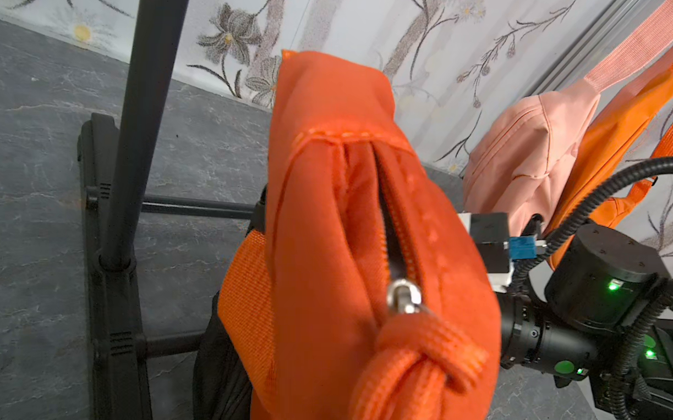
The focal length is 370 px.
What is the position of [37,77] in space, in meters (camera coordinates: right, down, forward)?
(-0.339, -0.139, 0.479)

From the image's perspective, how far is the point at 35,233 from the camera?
0.363 metres

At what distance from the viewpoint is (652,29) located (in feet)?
1.184

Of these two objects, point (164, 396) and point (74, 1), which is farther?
point (74, 1)

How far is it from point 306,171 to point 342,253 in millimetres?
25

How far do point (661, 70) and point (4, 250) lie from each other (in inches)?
25.69

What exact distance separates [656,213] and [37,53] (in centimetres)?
99.8

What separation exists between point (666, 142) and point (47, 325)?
78.3cm

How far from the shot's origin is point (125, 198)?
0.956ft

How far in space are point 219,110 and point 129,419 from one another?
449 millimetres

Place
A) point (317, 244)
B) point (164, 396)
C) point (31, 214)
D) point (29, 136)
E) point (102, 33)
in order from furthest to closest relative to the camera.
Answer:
point (102, 33)
point (29, 136)
point (31, 214)
point (164, 396)
point (317, 244)

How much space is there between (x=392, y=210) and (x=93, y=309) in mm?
322

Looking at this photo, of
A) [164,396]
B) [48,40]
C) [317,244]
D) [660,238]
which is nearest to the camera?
[317,244]

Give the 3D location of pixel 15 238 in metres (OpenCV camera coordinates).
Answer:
(-0.277, 0.026, 0.352)

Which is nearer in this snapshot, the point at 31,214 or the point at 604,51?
the point at 31,214

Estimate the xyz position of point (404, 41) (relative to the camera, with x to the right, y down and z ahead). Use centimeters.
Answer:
(13.4, -29.6, 72.0)

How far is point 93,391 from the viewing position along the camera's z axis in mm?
284

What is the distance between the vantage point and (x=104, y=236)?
1.055ft

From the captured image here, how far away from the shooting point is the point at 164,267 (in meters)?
0.402

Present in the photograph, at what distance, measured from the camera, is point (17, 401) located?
0.281m

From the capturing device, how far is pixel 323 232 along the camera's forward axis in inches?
3.40

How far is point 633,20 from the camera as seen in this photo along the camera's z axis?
0.740 m

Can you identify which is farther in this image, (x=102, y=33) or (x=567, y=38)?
(x=567, y=38)
